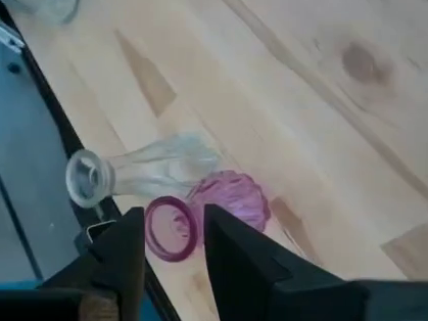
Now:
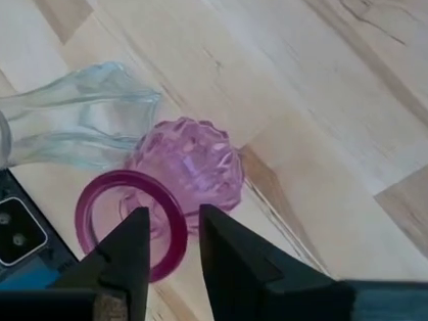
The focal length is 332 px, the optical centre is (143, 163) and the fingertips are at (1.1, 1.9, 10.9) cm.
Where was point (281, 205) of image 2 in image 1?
[304, 246]
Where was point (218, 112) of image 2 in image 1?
[258, 171]
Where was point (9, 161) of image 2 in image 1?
[113, 192]
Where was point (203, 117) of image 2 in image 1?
[246, 172]
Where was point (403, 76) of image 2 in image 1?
[399, 153]
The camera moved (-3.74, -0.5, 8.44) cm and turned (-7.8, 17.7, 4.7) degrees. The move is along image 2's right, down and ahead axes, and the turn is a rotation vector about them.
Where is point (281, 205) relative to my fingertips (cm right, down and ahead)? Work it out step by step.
Same point in image 1: (304, 246)
Lens distortion: small
Corrected for the turn = (304, 246) rotated by (7.8, -17.7, -4.7) degrees = (192, 186)
Shift in x = 192 - 281 = -89 px
Pixels from centre = 192 - 143 = 49 px
Depth = (focal length × move right - pixels from centre × move ahead) / shift = (332 × (-3.74) - 49 × 8.44) / (-89) = (-1241.68 - 413.56) / (-89) = -1655.24 / (-89) = 18.6 cm
Right of the camera = (x - centre x) × depth / focal length = (281 - 143) × 18.6 / 332 = 7.7 cm
Down from the camera = (y - centre y) × depth / focal length = (205 - 163) × 18.6 / 332 = 2.4 cm
From the fingertips = (right, down, depth) - fingertips = (7.7, 2.4, 18.6) - (1.1, 1.9, 10.9) = (6.6, 0.5, 7.7) cm
Between the fingers? no
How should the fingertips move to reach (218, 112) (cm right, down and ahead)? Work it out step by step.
Same point in image 1: (258, 171)
Lens distortion: small
Corrected for the turn = (258, 171) rotated by (7.8, -17.7, -4.7) degrees = (150, 121)
Shift in x = 150 - 218 = -68 px
Pixels from centre = 150 - 143 = 7 px
Depth = (focal length × move right - pixels from centre × move ahead) / shift = (332 × (-3.74) - 7 × 8.44) / (-68) = (-1241.68 - 59.08) / (-68) = -1300.76 / (-68) = 19.1 cm
Right of the camera = (x - centre x) × depth / focal length = (218 - 143) × 19.1 / 332 = 4.3 cm
Down from the camera = (y - centre y) × depth / focal length = (112 - 163) × 19.1 / 332 = -2.9 cm
From the fingertips = (right, down, depth) - fingertips = (4.3, -2.9, 19.1) - (1.1, 1.9, 10.9) = (3.2, -4.8, 8.2) cm
Between the fingers? no
